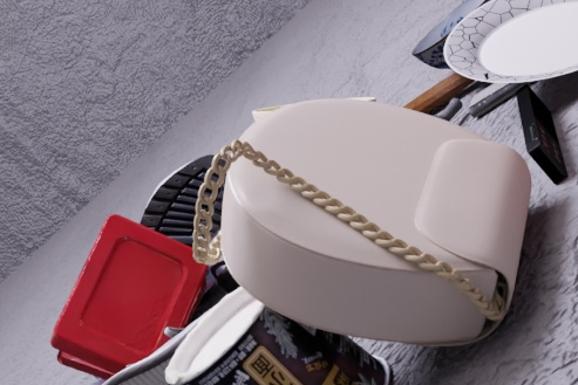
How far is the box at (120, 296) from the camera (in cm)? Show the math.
Edges: (165, 235), (96, 376)
Actual size ≈ 16.8 cm
Apparent size = √((165 − 96)² + (376 − 235)²) = 157 px
Focal length ≈ 1080 px
Distance from the camera = focal length × actual size ÷ apparent size = 1080 × 16.8 ÷ 157 = 115.6 cm
